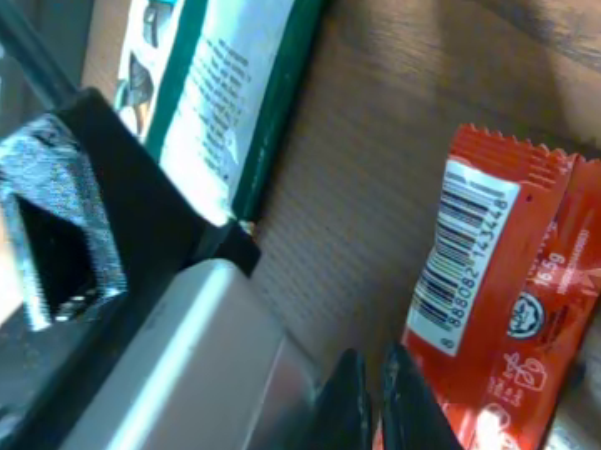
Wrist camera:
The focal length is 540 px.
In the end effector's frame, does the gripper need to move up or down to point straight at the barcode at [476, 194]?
up
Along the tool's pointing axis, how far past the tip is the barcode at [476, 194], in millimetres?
23
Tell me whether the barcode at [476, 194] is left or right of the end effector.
right
